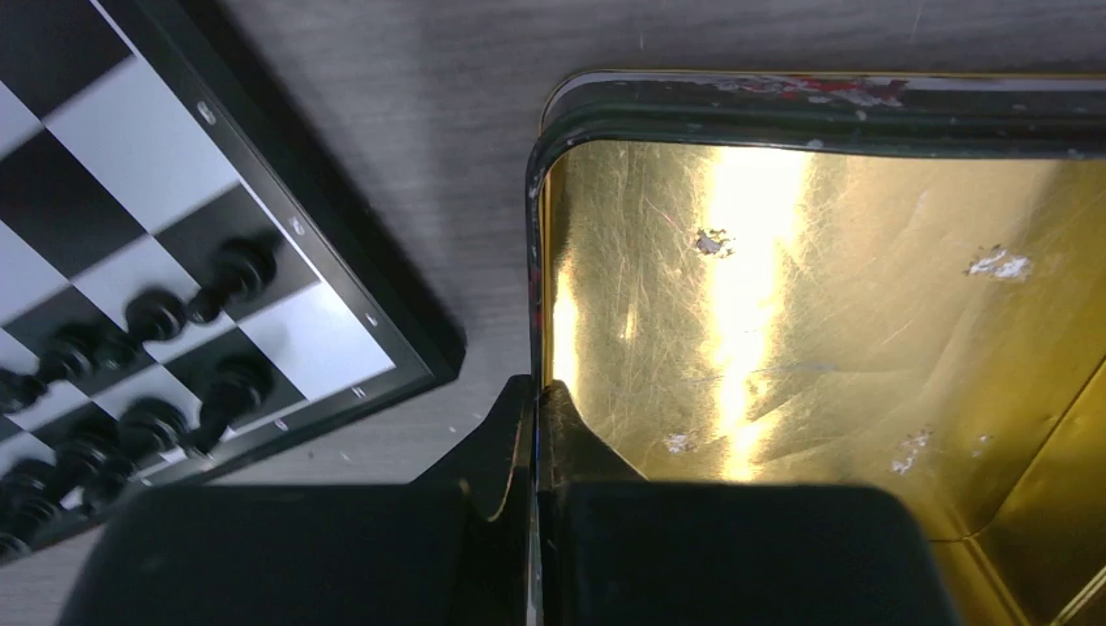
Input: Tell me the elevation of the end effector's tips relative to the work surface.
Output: 3.2 centimeters
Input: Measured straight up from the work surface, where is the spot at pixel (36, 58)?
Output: 1.6 centimeters
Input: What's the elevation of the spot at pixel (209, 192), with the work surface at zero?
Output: 1.6 centimeters
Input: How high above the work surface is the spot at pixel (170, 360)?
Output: 1.7 centimeters
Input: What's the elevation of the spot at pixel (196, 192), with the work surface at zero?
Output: 1.6 centimeters
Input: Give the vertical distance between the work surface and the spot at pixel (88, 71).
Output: 1.6 centimeters
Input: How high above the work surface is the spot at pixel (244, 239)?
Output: 1.6 centimeters
